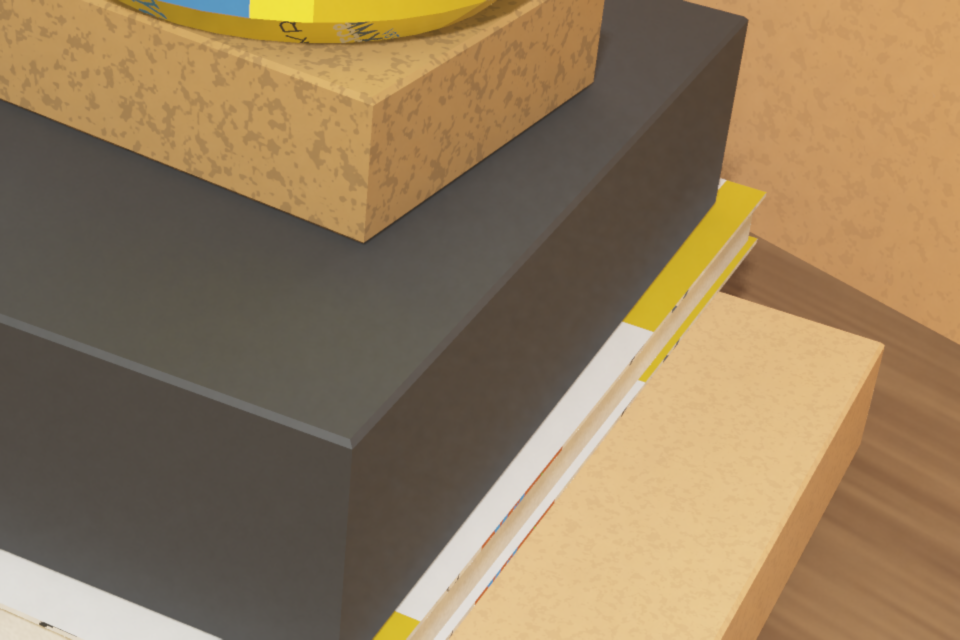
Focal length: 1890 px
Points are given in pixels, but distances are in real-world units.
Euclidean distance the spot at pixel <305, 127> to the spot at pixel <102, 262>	3 centimetres
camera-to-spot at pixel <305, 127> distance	27 centimetres
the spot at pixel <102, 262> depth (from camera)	27 centimetres
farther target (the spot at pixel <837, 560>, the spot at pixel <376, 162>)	The spot at pixel <837, 560>
